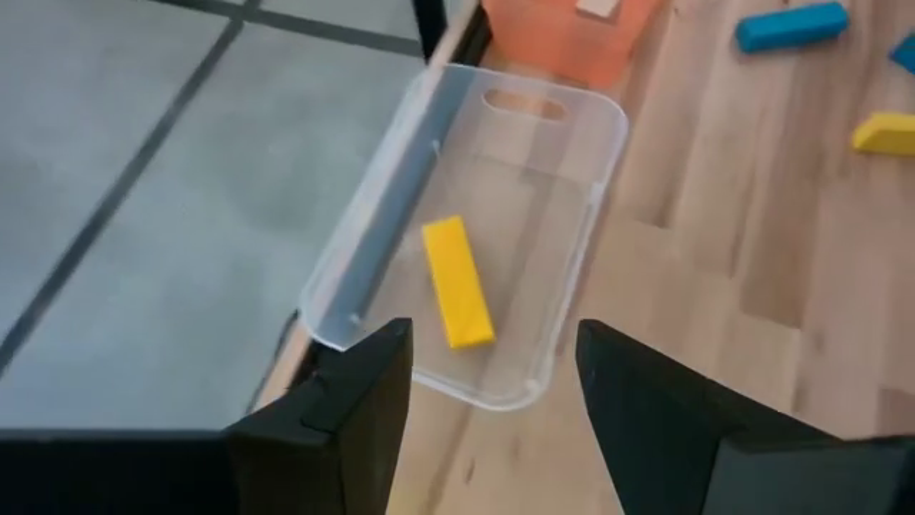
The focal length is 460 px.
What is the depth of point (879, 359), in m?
0.28
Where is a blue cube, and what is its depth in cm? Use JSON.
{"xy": [795, 27], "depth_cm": 35.9}
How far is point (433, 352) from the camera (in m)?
0.31
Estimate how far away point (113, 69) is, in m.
1.71
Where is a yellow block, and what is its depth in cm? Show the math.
Location: (462, 302)
Edge pixels: (438, 222), (473, 344)
Size in pixels = √((473 − 438)² + (344 − 222)²) = 127 px
True size ≈ 9.0 cm
Distance from the camera = focal length × true size / size in pixels = 460 × 9.0 / 127 = 32.6 cm
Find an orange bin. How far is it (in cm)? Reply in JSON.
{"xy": [554, 37], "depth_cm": 35.9}
